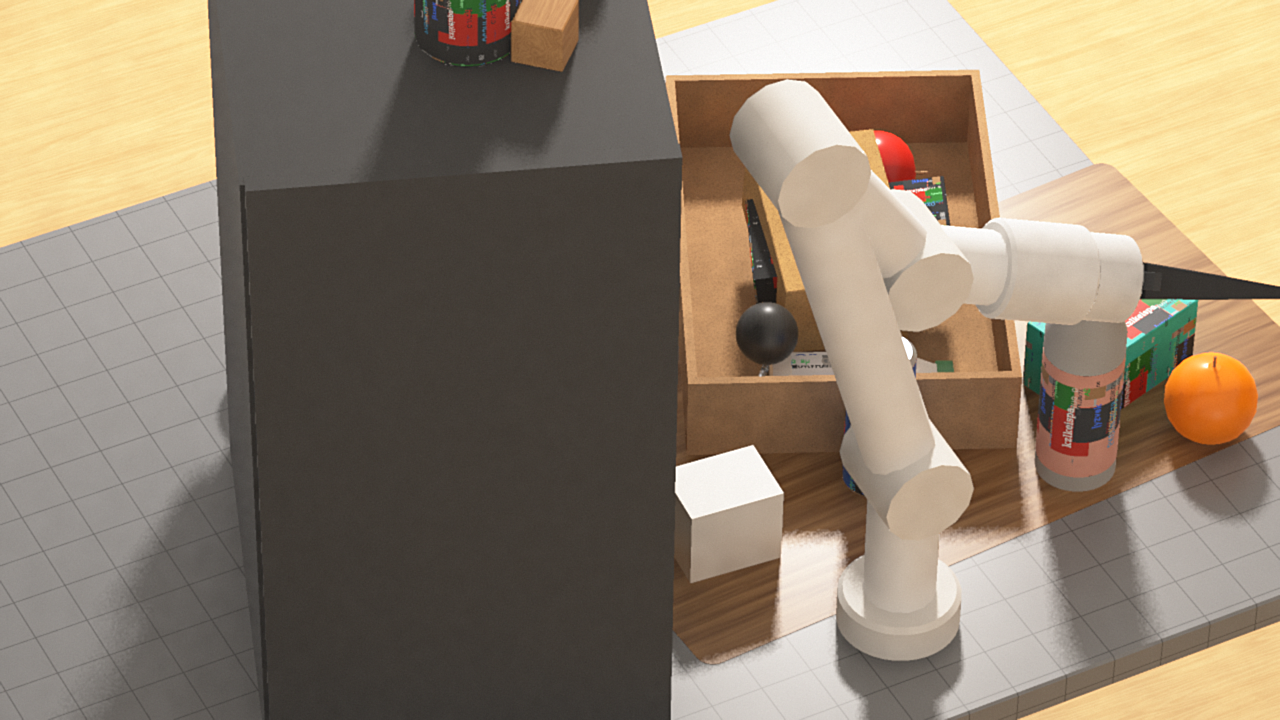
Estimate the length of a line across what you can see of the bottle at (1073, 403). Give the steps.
Physical size ~ 6.2 cm
Opposite edges: (1039, 401), (1120, 408)
Size in pixels = sqrt((1120 - 1039)**2 + (408 - 401)**2) = 81 px
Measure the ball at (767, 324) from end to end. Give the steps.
Physical size ~ 4.8 cm
Opposite edges: (767, 302), (767, 364)
Size in pixels = 364 - 302 = 62 px
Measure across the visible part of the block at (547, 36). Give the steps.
Physical size ~ 4.7 cm
Opposite edges: (511, 36), (578, 36)
Size in pixels = 578 - 511 = 67 px
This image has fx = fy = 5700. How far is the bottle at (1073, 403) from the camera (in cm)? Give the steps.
Distance = focal length * physical size / size in pixels = 5700 * 6.2 / 81 = 436.3 cm
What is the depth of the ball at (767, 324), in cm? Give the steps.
Distance = focal length * physical size / size in pixels = 5700 * 4.8 / 62 = 441.3 cm
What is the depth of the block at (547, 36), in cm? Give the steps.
Distance = focal length * physical size / size in pixels = 5700 * 4.7 / 67 = 399.9 cm
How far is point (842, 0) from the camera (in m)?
4.902
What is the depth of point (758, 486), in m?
4.346
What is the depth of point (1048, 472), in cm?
444.4
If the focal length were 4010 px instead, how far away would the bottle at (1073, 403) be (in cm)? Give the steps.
Distance = focal length * physical size / size in pixels = 4010 * 6.2 / 81 = 306.9 cm
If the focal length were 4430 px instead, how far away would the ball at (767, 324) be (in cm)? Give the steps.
Distance = focal length * physical size / size in pixels = 4430 * 4.8 / 62 = 343.0 cm
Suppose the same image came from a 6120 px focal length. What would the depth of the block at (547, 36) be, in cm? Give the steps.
Distance = focal length * physical size / size in pixels = 6120 * 4.7 / 67 = 429.3 cm
